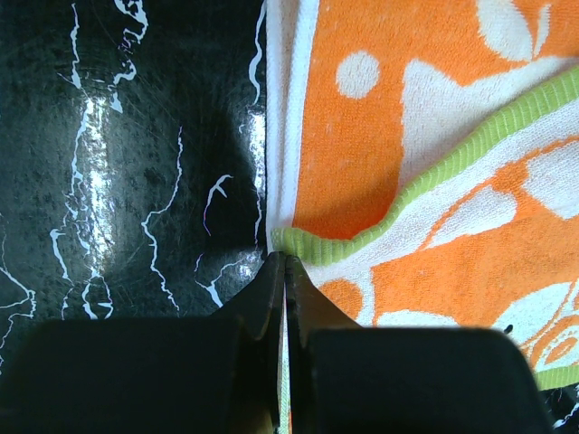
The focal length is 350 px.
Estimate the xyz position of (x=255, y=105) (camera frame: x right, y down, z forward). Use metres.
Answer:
(-0.014, -0.045, 0.137)

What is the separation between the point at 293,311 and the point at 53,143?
10.5 centimetres

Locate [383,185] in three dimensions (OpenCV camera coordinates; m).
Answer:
(0.041, -0.015, 0.156)

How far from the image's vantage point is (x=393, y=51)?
0.135m

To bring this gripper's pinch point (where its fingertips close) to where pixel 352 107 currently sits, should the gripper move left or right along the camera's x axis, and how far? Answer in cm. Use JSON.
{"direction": "right", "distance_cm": 2.6}

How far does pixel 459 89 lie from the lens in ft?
0.484

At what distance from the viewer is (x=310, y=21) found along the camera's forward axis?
0.125m

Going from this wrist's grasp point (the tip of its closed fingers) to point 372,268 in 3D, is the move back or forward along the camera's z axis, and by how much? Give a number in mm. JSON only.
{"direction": "forward", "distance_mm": 22}

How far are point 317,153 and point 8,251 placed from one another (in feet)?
0.413

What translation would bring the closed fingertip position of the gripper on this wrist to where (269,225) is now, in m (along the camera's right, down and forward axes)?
(-0.008, -0.017, 0.006)

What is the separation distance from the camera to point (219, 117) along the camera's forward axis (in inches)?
5.32

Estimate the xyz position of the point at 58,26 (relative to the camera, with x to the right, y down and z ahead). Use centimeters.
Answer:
(-7.5, -6.2, 11.2)

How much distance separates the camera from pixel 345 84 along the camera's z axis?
13.7 cm

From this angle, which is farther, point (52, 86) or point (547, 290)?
point (547, 290)

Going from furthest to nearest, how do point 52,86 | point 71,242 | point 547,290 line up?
point 547,290 → point 71,242 → point 52,86

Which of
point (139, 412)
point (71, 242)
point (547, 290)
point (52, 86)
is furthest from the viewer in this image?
point (547, 290)

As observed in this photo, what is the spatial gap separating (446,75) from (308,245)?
0.296ft

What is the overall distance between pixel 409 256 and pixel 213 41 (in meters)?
0.127

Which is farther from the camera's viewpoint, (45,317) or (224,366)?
(45,317)

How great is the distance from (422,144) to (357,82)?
4.1cm

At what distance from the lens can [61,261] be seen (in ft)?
0.458

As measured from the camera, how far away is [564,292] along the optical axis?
0.713 feet

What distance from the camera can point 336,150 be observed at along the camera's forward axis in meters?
0.146

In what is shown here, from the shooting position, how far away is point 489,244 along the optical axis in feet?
0.600

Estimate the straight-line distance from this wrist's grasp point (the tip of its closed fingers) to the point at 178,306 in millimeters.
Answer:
54

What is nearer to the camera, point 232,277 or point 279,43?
point 279,43

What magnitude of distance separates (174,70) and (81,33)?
0.030m
